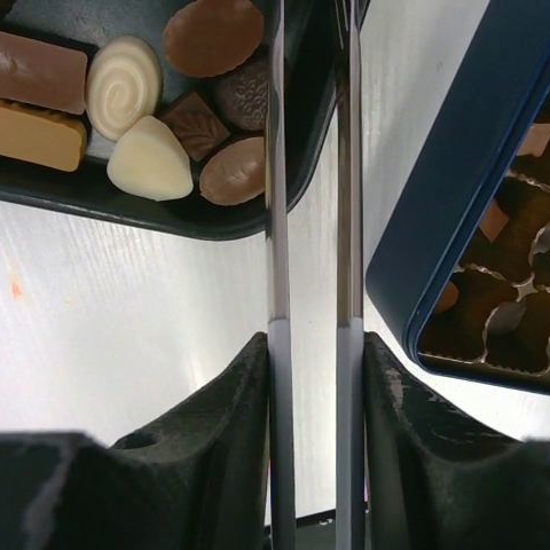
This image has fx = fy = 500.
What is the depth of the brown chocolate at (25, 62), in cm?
16.1
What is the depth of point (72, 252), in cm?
21.5
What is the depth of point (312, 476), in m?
0.32
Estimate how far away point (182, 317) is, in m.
0.24
